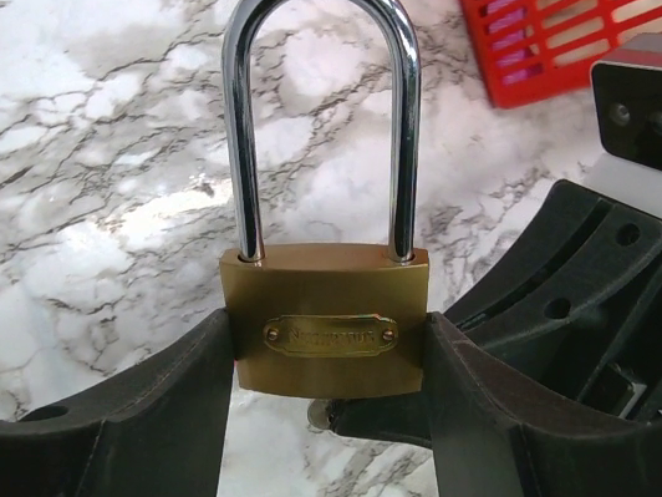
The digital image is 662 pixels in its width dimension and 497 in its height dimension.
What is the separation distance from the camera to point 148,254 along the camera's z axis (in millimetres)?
245

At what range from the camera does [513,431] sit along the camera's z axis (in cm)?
6.2

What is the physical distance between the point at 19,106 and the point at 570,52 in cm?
34.5

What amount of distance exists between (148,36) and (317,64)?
0.349 feet

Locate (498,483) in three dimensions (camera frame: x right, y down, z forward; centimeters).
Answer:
(2.4, 3.4, 6.8)

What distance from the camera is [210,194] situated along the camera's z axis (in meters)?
0.27

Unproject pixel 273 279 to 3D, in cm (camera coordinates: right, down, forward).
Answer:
(-1.5, 0.8, 12.9)

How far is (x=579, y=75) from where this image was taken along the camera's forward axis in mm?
347

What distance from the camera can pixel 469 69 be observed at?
413 millimetres

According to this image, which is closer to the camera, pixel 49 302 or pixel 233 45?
pixel 233 45

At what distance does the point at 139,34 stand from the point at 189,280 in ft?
0.42

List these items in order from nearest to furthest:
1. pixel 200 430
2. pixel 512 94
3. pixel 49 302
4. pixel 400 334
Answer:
1. pixel 200 430
2. pixel 400 334
3. pixel 49 302
4. pixel 512 94

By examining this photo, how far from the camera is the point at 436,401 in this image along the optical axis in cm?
11.7

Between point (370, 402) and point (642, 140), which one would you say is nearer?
point (370, 402)

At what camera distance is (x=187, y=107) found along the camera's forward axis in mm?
266

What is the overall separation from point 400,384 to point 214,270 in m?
0.15

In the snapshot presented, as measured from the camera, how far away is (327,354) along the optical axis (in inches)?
5.28

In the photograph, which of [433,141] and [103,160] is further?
[433,141]

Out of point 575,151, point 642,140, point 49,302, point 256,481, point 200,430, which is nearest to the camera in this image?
point 200,430

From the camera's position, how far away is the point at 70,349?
0.725ft

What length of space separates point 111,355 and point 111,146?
100 mm

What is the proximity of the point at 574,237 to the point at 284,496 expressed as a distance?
0.21 meters

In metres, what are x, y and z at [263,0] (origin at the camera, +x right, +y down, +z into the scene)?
(-0.014, -0.053, 0.106)
